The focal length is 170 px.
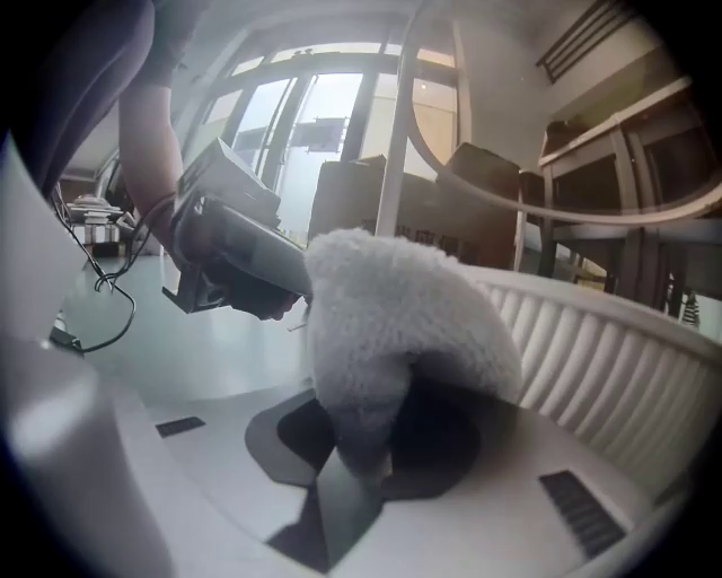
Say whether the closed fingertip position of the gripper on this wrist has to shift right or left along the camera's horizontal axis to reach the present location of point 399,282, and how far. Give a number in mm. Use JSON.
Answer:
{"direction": "right", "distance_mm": 20}

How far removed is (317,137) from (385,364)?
80.07 inches

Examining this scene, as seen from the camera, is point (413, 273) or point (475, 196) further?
point (475, 196)

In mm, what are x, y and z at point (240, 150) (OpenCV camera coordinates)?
(-1406, -1554, 1328)

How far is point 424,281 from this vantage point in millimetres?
65

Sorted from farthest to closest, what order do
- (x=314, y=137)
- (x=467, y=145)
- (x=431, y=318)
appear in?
1. (x=314, y=137)
2. (x=467, y=145)
3. (x=431, y=318)

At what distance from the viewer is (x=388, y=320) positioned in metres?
0.064

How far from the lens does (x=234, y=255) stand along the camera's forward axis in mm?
105

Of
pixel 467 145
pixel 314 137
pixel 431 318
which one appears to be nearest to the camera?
pixel 431 318

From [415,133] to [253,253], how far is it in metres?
0.326

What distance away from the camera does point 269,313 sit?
0.504 ft

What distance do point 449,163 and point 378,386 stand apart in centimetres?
66.1

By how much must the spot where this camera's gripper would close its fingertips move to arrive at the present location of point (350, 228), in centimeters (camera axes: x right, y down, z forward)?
(-4.0, -23.4, 38.7)

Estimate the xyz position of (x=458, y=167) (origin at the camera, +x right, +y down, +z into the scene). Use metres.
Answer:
(0.310, -0.406, 0.456)

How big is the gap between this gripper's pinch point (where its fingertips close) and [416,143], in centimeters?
37.3

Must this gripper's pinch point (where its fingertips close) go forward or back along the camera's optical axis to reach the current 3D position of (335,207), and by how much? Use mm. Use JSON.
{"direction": "forward", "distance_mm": 378}

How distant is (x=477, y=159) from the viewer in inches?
17.61

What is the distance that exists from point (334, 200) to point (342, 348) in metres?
0.517

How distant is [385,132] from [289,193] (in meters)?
1.119

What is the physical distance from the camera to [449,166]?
1.499ft

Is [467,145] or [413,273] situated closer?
[413,273]

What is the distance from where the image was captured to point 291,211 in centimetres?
151.4

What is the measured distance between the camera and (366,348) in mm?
63

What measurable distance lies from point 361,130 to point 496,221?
1604 millimetres

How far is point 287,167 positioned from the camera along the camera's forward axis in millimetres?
1396

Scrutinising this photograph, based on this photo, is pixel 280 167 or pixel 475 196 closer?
pixel 475 196

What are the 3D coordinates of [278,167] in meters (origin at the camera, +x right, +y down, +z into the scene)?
(-0.855, -1.180, 1.337)
